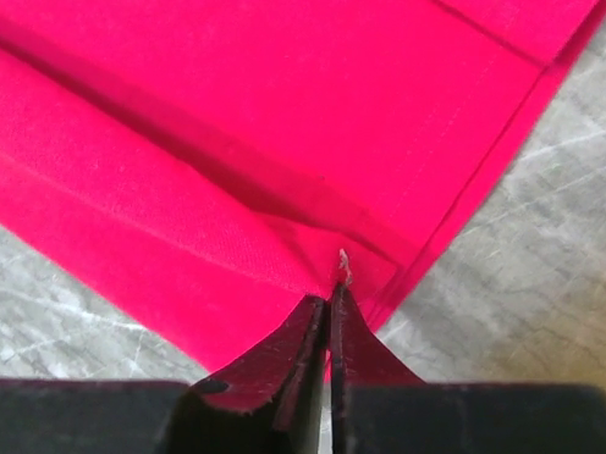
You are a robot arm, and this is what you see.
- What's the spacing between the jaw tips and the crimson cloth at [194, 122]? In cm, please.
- roughly 7.8 centimetres
